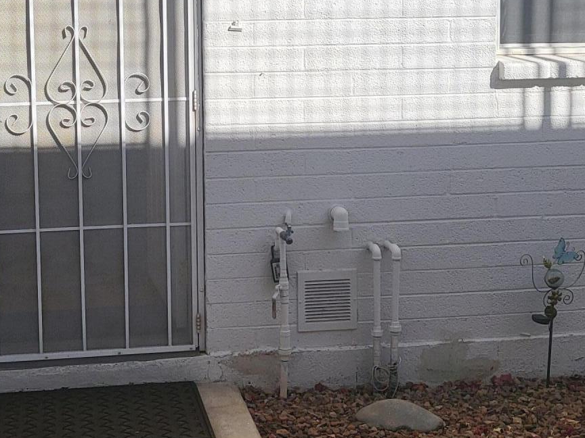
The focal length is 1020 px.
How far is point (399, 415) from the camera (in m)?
3.70
